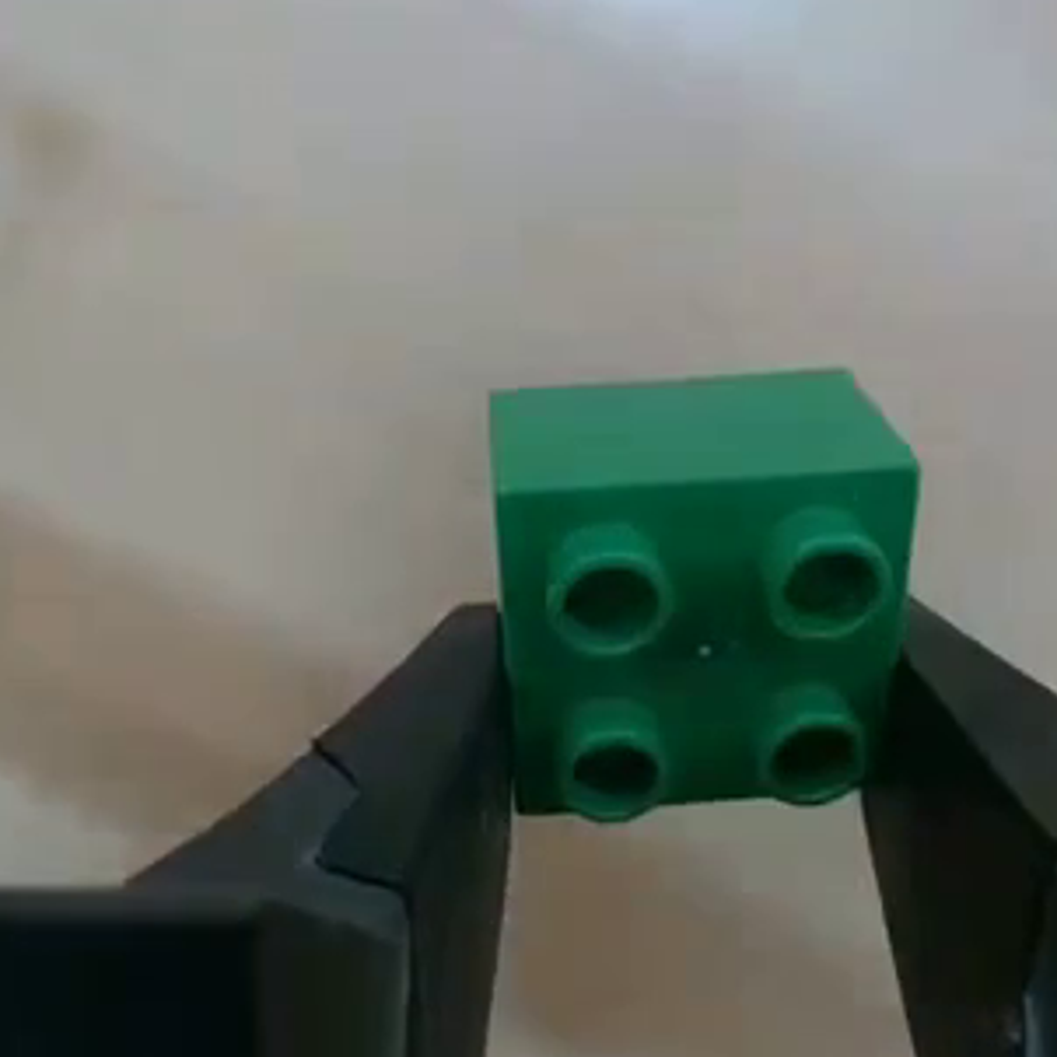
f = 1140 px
The physical width of the green block comes out to 2.9 centimetres.
